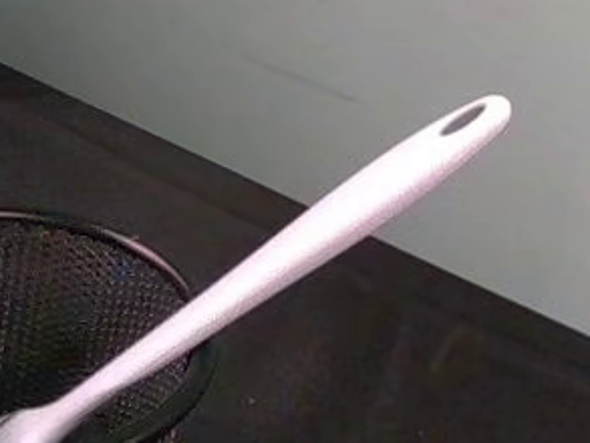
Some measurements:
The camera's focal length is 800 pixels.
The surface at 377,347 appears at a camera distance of 0.375 m.
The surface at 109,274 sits 0.228 m from the camera.
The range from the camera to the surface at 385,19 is 0.712 m.
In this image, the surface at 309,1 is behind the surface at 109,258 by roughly 0.510 m.
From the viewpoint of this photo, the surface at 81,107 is 0.483 m away.
